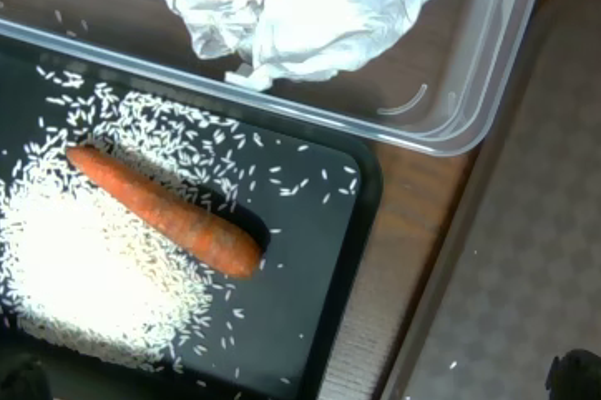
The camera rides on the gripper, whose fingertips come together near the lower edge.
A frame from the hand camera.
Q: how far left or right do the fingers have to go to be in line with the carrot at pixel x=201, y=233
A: Just about 52 mm left.
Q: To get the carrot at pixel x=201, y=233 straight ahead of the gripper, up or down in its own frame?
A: Go down.
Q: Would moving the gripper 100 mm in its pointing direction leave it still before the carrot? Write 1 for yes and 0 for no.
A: 1
